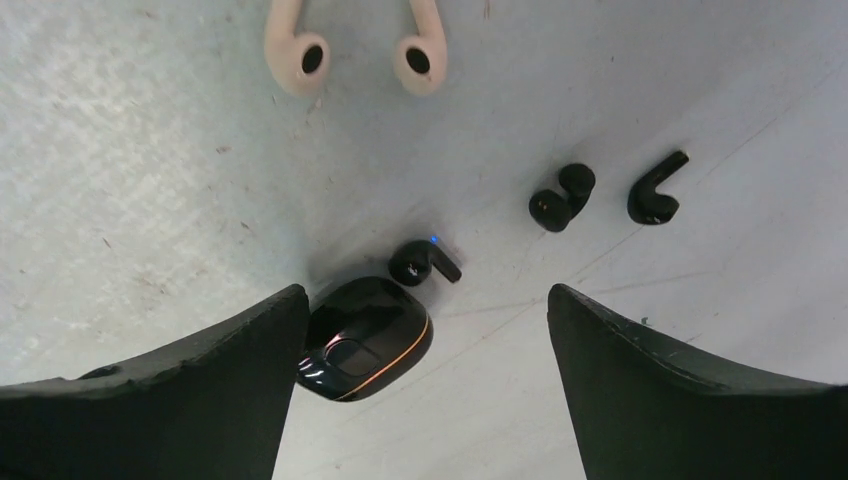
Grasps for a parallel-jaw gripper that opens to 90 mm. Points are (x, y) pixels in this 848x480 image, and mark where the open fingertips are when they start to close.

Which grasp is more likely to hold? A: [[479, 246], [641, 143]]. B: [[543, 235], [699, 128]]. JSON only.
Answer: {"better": "A", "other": "slips"}

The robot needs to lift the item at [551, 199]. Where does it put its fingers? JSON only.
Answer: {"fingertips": [[535, 159], [583, 227]]}

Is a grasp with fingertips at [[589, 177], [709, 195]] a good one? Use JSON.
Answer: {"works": false, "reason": "slips"}

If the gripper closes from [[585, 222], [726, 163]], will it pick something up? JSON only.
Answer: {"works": true}

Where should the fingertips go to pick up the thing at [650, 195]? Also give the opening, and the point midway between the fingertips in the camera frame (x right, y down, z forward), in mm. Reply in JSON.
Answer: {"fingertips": [[617, 158], [681, 218]], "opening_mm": 54, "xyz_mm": [90, -20, 172]}

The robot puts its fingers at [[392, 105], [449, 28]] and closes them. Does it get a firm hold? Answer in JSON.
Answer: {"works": true}

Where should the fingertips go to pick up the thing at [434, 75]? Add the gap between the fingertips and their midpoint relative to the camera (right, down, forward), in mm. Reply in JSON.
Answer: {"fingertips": [[357, 83], [467, 40]], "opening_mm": 33, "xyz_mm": [-4, -49, 118]}

